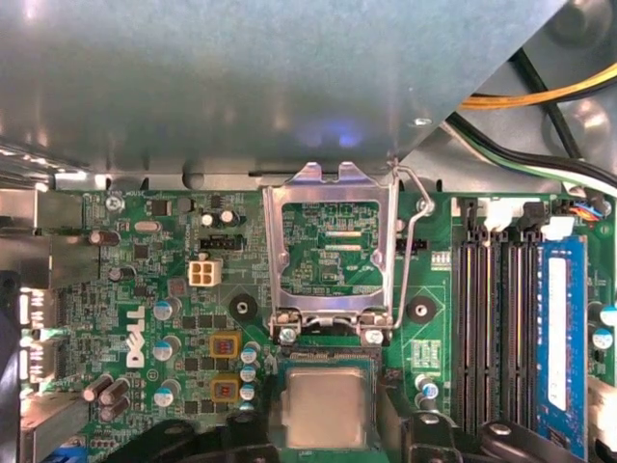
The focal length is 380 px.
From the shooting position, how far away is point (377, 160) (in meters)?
0.135

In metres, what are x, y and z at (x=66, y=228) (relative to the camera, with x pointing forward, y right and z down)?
(0.154, -0.098, -0.004)

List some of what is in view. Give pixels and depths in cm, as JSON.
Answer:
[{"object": "load plate", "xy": [333, 246], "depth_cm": 16.0}]

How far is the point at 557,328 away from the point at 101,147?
0.170 m

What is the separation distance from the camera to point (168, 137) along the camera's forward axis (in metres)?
0.109

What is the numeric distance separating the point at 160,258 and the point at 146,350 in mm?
40

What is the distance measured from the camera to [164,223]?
0.163m

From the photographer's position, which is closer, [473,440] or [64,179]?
[473,440]

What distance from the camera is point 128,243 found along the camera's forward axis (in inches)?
6.43

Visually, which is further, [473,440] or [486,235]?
[486,235]

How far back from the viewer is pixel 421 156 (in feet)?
0.555

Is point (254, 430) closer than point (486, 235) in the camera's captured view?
Yes

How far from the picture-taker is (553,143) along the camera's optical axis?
6.60 inches

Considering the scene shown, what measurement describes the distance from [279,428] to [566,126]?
0.576ft

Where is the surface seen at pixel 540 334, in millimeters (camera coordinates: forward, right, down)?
(148, 91, 38)

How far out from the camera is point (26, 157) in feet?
0.453

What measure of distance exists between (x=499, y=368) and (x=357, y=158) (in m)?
0.104

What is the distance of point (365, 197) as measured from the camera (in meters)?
0.136
